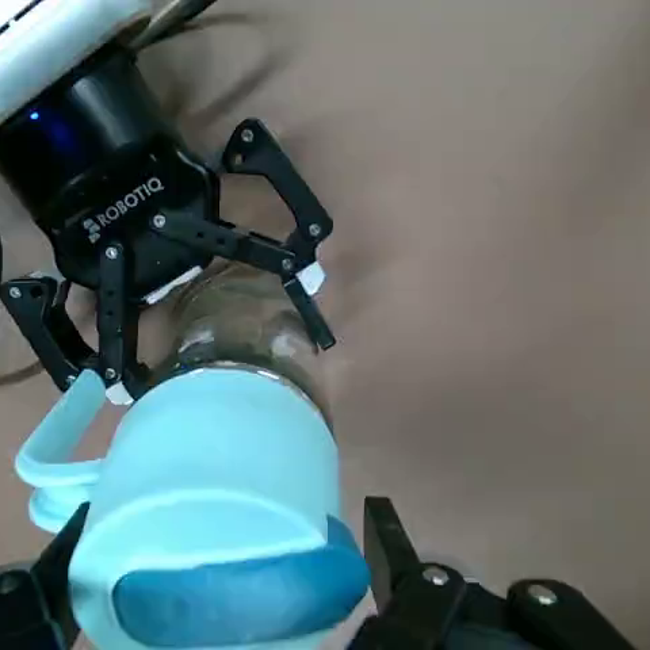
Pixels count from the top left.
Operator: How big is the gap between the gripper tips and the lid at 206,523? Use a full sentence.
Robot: The gap between the jaw tips and the lid at 206,523 is about 5.3 centimetres.
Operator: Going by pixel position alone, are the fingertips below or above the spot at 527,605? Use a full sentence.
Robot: In the frame, the fingertips are above the spot at 527,605.
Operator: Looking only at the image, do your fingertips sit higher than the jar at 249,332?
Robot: No.
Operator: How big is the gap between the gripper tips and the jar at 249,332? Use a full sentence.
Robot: The gap between the jaw tips and the jar at 249,332 is about 6.6 centimetres.
